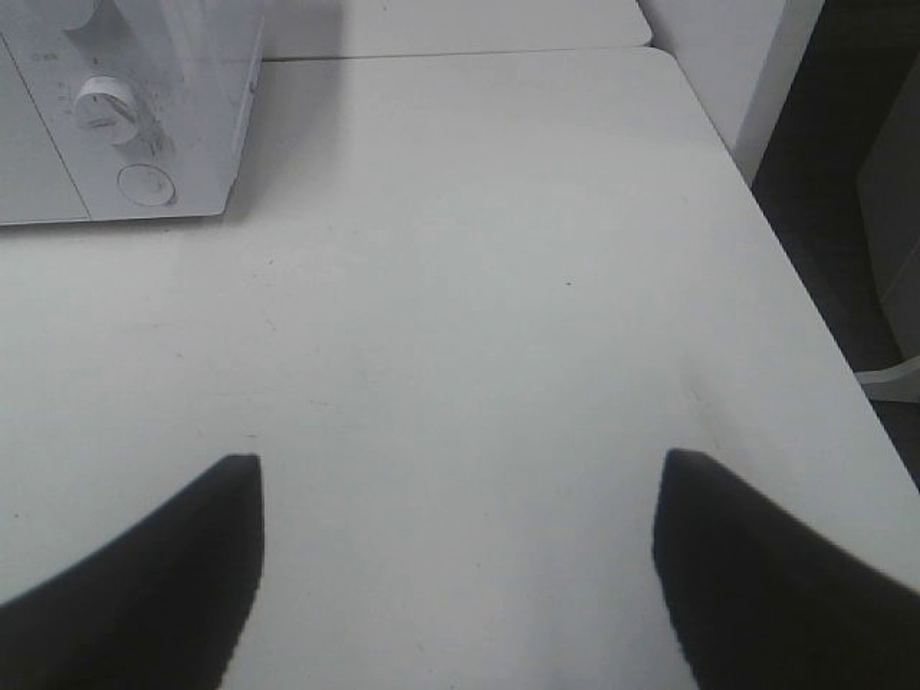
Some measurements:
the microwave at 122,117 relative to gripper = left 19.5 centimeters, then up 2.9 centimeters, then forward 35.1 centimeters
